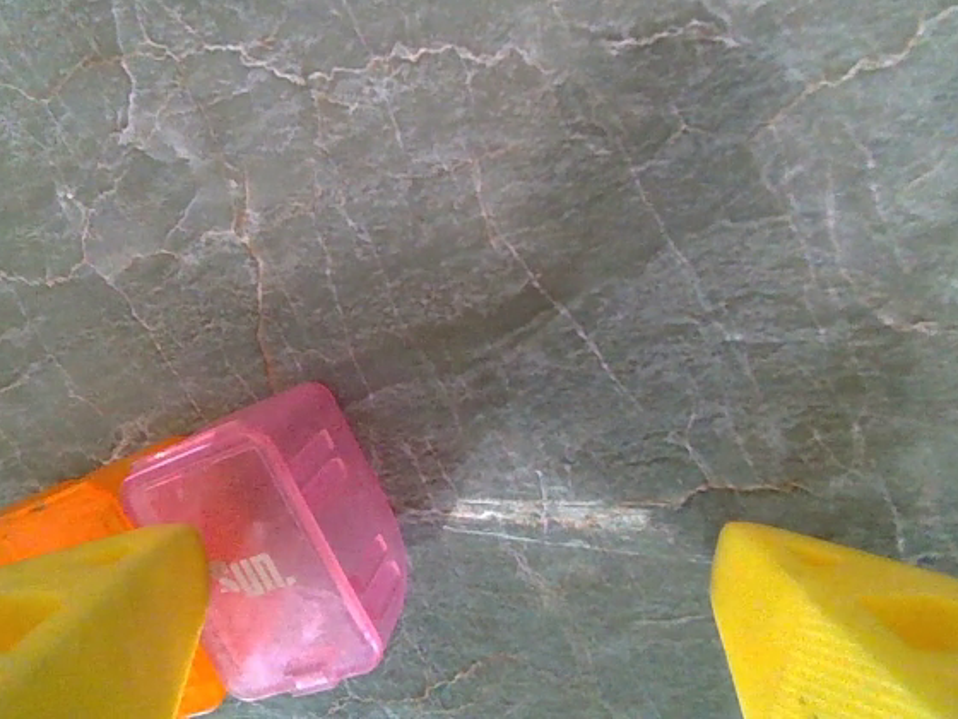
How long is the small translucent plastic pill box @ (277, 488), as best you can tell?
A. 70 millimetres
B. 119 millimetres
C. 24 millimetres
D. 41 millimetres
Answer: D
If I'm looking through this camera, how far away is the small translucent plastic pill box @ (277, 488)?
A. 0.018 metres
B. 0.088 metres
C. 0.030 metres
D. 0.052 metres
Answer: B
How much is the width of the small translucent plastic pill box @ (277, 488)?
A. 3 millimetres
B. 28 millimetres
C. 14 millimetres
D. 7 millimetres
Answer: B
